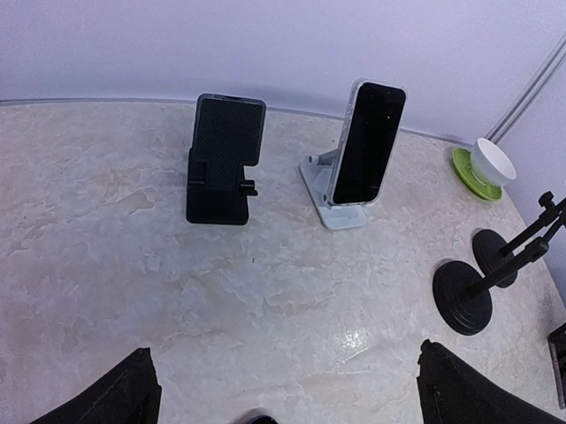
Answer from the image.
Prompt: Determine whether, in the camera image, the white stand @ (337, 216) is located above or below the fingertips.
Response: above

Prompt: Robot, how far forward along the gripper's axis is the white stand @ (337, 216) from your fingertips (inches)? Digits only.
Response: 11.3

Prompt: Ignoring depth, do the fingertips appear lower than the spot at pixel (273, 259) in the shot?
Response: yes

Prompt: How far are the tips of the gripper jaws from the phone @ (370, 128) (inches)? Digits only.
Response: 11.2

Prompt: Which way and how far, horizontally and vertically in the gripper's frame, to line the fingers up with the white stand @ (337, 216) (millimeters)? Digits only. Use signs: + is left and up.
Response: (-68, -90)

